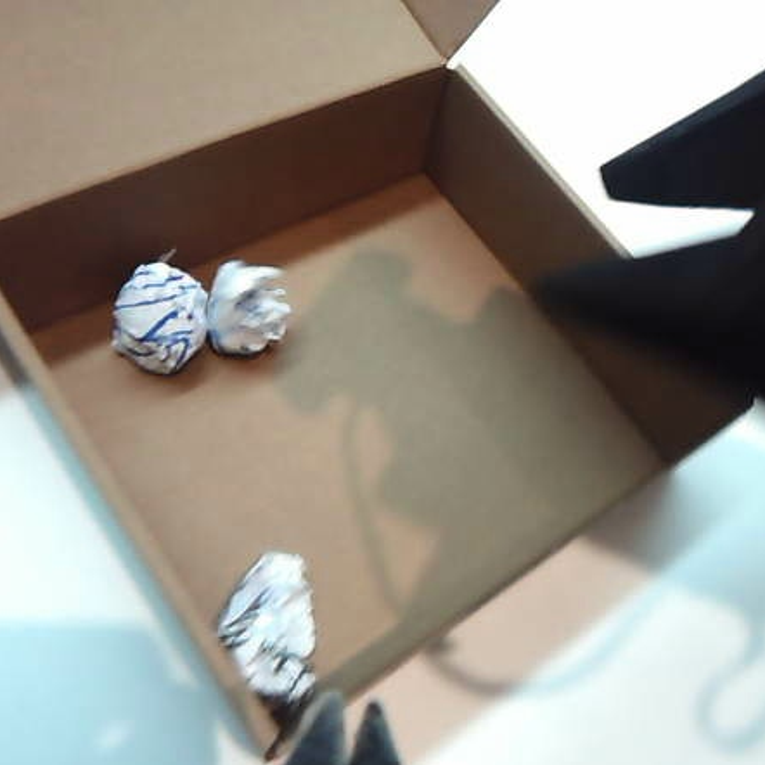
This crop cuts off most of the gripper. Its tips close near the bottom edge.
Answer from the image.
Relative to the gripper, the box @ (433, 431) is on the right.
